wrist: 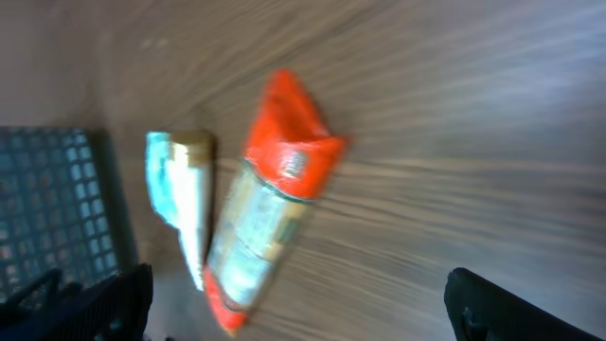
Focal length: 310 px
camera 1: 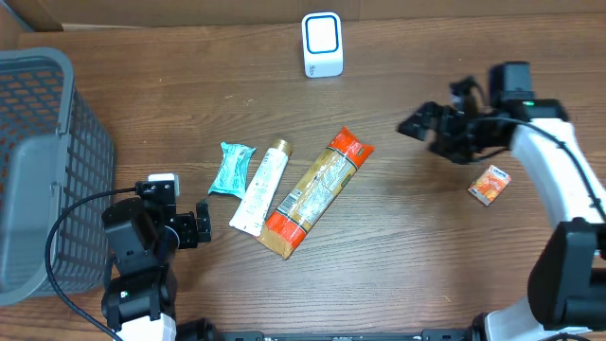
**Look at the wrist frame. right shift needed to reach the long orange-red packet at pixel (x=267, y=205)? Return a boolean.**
false

